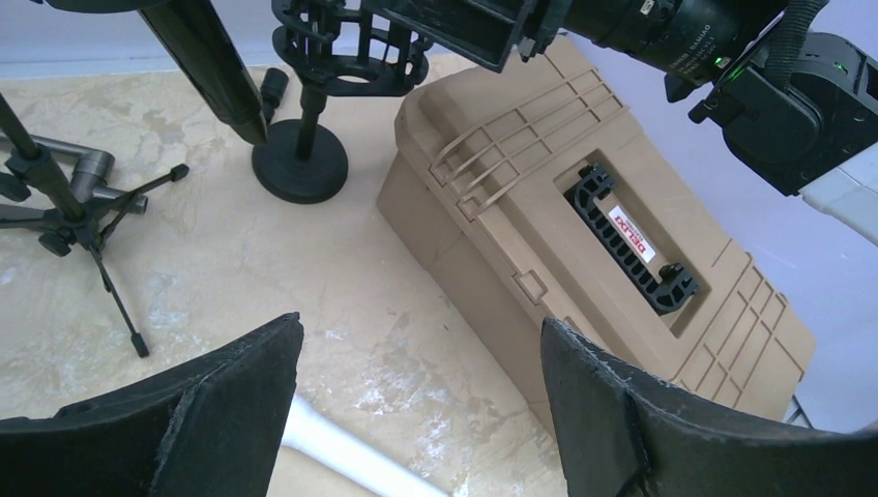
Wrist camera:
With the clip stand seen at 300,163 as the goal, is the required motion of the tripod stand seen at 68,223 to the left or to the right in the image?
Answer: Right.
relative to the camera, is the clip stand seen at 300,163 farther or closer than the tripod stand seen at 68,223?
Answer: Farther.
